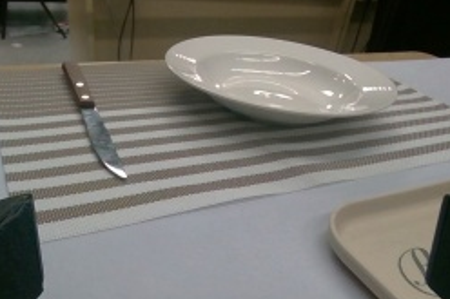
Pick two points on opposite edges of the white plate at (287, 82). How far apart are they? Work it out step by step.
True span: about 19.6 cm
Edge pixels: (168, 63), (392, 100)
Span in the image = sqrt((392 - 168)^2 + (100 - 63)^2) = 227 px
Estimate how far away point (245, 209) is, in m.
0.241
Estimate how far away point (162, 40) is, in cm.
157.0
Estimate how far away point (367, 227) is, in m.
0.232
